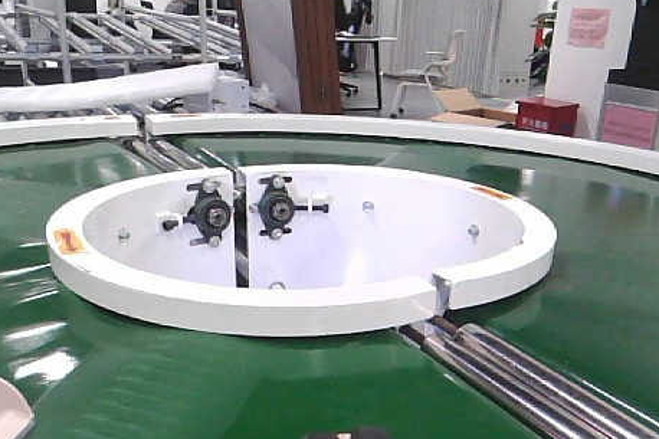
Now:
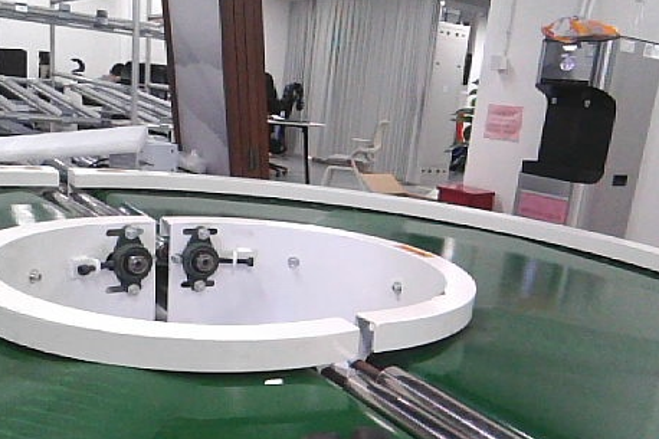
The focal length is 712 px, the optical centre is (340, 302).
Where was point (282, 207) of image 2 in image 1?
[355, 144]
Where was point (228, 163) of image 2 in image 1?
[298, 95]
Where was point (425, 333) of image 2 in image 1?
[502, 287]
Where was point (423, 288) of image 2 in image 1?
[501, 235]
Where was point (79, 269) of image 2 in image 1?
[164, 225]
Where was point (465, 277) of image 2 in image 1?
[544, 221]
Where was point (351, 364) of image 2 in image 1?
[429, 321]
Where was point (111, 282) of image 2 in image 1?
[194, 235]
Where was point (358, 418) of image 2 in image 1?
[437, 380]
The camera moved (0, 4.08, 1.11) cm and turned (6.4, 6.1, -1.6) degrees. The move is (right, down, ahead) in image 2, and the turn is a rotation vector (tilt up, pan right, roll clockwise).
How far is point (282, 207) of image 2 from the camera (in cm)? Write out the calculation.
Match in image 1: (355, 144)
Lens distortion: small
Without the rotation = (355, 144) rotated by (-6.4, -6.1, 1.6) degrees = (283, 225)
Parallax in y = 225 - 207 = 18 px
Pixels from centre = 225 - 302 = -77 px
Depth = (focal length * move down - pixels from centre * move ahead) / parallax = (712 * 4.08 - (-77) * 1.11) / 18 = (2904.96 - (-85.47)) / 18 = 2990.43 / 18 = 166.1 cm
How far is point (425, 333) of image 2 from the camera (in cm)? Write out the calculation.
Match in image 1: (502, 287)
Lens distortion: small
Without the rotation = (502, 287) rotated by (-6.4, -6.1, 1.6) degrees = (424, 370)
Parallax in y = 370 - 333 = 37 px
Pixels from centre = 370 - 302 = 68 px
Depth = (focal length * move down - pixels from centre * move ahead) / parallax = (712 * 4.08 - 68 * 1.11) / 37 = (2904.96 - 75.48) / 37 = 2829.48 / 37 = 76.5 cm
